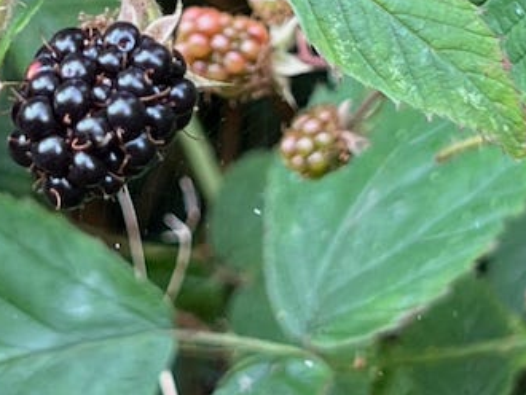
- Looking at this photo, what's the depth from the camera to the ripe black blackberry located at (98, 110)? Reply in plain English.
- Roughly 7.9in from the viewpoint.
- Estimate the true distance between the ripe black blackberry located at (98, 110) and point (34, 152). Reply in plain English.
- Close to 0.3in.
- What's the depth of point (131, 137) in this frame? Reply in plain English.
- About 7.9in.
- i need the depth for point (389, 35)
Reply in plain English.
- Approximately 8.1in.
